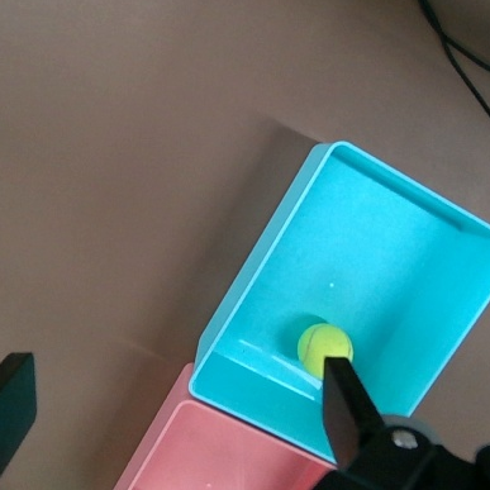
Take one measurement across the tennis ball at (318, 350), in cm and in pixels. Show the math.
Physical span ~ 6.3 cm
Opposite edges: (302, 362), (345, 333)
Span in the image = sqrt((345 - 302)**2 + (362 - 333)**2) = 52 px
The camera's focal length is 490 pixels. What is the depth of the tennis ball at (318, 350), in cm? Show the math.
Distance from the camera = focal length * physical span / span in the image = 490 * 6.3 / 52 = 59.4 cm
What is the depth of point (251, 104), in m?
0.573
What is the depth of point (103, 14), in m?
0.549
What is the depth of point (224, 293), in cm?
61.7
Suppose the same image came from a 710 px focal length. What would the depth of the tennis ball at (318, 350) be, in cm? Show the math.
Distance from the camera = focal length * physical span / span in the image = 710 * 6.3 / 52 = 86.0 cm
